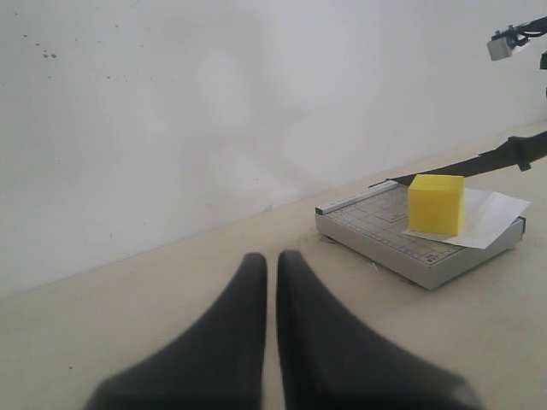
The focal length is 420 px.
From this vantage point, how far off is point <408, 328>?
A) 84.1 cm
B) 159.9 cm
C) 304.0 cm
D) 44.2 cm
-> D) 44.2 cm
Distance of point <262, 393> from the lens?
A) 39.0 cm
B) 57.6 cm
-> A) 39.0 cm
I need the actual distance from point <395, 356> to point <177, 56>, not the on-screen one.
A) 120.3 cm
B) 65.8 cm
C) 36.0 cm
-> B) 65.8 cm
